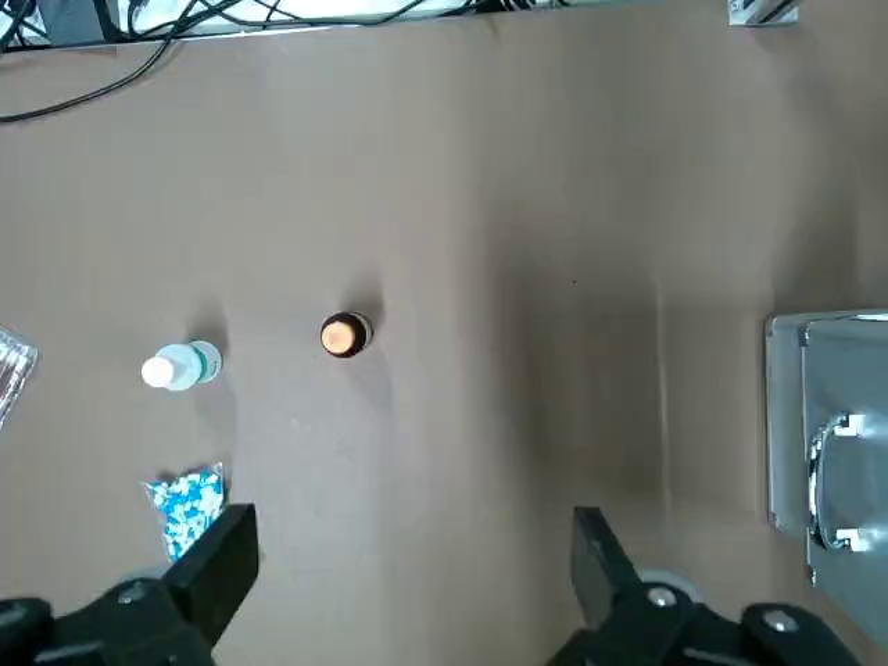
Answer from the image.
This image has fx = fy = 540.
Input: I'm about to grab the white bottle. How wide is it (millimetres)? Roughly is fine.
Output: 44 mm or so.
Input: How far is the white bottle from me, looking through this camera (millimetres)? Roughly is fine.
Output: I'd estimate 516 mm.
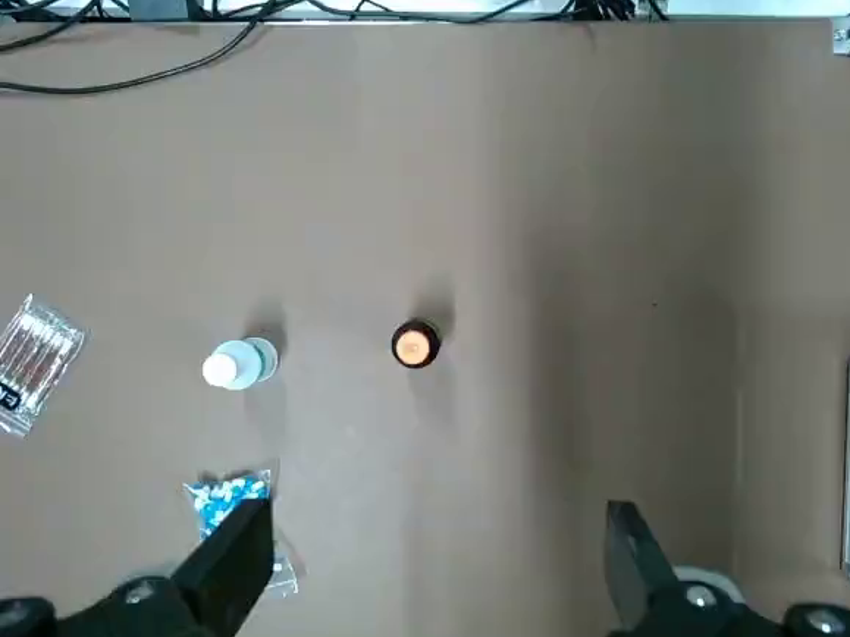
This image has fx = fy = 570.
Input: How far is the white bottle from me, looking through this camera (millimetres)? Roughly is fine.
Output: I'd estimate 507 mm.
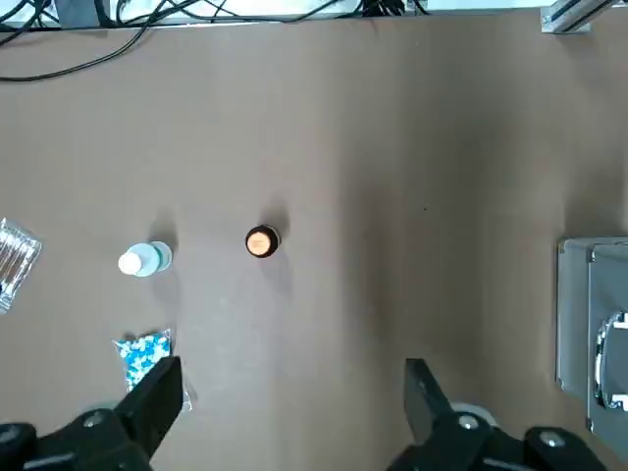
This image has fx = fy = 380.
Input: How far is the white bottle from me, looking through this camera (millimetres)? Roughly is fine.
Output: I'd estimate 508 mm.
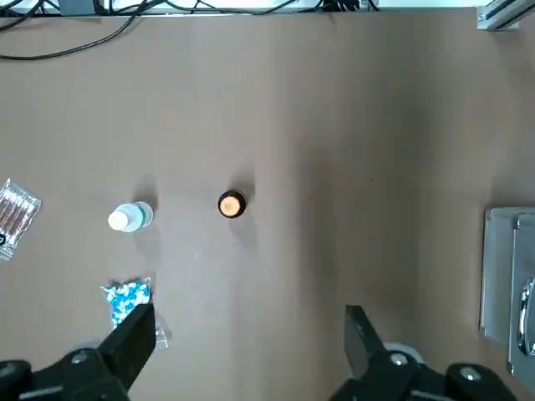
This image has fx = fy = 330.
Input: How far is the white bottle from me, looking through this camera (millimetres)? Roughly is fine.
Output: I'd estimate 513 mm.
